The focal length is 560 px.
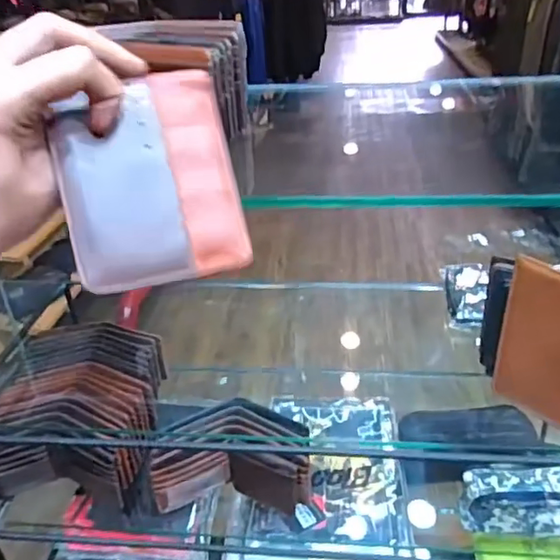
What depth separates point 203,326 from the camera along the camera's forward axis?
2313 mm

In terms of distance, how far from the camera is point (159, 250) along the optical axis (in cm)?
29.8

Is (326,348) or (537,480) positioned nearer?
(537,480)

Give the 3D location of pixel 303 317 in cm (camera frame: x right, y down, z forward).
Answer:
(10.0, 15.8, 235.6)

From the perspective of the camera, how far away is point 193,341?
7.461ft

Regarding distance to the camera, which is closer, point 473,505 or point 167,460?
point 167,460

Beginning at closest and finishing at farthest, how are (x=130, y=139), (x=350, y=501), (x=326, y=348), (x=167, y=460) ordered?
(x=130, y=139), (x=167, y=460), (x=350, y=501), (x=326, y=348)

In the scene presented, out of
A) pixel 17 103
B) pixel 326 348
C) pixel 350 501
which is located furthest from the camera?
pixel 326 348

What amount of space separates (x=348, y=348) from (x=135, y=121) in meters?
1.980

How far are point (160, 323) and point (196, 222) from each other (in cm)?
201.1

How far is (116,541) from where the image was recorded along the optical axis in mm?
816

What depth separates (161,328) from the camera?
224.5cm

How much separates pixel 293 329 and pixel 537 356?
1.790 meters

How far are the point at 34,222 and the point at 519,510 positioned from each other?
0.802 meters

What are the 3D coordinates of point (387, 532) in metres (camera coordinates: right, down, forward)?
(0.145, 0.340, 0.758)

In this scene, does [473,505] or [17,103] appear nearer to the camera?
[17,103]

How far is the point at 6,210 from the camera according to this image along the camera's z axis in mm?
277

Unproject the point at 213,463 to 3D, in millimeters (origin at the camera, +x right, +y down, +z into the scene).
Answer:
(-87, 242, 740)

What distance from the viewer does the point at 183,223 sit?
303mm

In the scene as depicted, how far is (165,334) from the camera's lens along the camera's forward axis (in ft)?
7.370

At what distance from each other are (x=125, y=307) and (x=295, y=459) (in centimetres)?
163.9

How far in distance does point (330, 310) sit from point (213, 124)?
6.784ft

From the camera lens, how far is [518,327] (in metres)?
0.583
